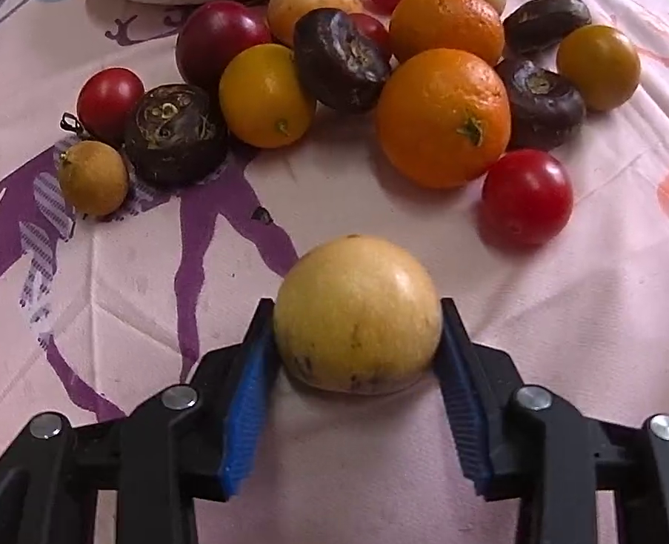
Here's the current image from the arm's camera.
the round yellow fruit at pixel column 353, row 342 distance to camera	9.8 centimeters
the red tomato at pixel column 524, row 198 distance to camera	12.4 centimeters
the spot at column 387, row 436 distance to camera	11.7 centimeters
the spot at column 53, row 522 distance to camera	5.3 centimeters
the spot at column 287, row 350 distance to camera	10.7 centimeters
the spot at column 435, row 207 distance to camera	15.0 centimeters
